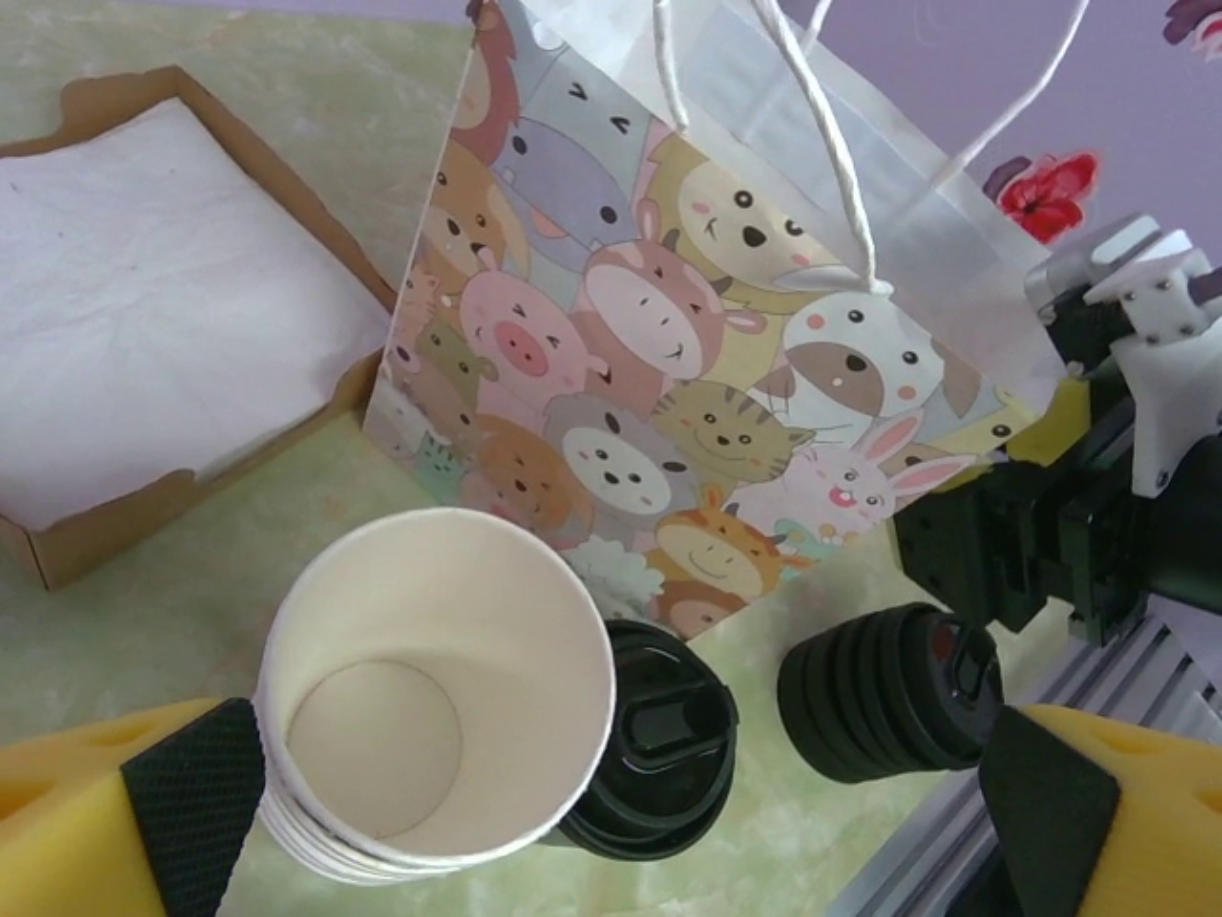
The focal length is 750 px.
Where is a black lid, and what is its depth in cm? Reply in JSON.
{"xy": [659, 788], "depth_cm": 27.1}
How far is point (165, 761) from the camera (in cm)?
7.4
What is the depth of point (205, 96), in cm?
41.9
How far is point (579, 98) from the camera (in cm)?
21.1
